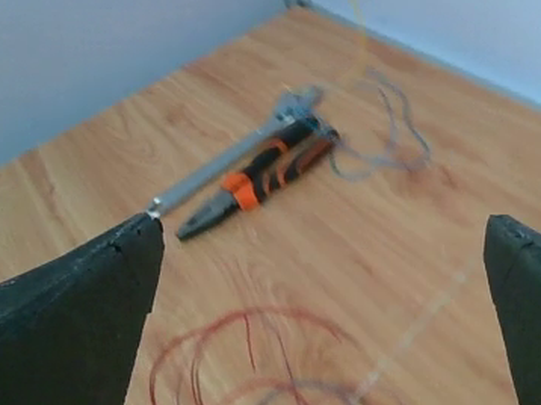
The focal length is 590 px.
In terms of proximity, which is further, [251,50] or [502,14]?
[251,50]

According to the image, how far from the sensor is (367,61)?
74.3cm

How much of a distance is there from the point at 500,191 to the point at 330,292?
0.608 ft

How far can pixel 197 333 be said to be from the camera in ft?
1.691

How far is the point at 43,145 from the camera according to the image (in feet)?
2.635

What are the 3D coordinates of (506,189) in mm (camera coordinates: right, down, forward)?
(220, -12, 530)

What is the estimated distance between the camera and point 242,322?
51.1 cm

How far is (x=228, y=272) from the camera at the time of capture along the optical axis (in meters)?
0.554

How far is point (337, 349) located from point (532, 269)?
1.205ft

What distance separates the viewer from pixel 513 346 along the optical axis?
0.418 ft

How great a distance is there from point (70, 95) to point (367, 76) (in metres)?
0.416

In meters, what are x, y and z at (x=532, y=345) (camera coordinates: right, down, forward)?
(0.052, 0.028, 0.115)

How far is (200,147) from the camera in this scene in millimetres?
705

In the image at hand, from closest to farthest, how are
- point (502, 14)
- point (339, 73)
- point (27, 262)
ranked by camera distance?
1. point (502, 14)
2. point (27, 262)
3. point (339, 73)

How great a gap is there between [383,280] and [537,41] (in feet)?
1.002

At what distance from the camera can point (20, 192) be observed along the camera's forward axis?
0.736m

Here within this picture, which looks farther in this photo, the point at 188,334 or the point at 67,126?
the point at 67,126

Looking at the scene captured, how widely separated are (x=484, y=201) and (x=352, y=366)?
19.7 centimetres

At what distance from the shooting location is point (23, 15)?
2.473 ft

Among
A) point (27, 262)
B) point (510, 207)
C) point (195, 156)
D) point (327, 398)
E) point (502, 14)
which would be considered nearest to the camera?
point (327, 398)

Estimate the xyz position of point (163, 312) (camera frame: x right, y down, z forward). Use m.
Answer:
(-0.093, 0.096, 0.542)

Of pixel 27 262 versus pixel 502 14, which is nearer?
pixel 502 14

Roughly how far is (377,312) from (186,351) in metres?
0.161
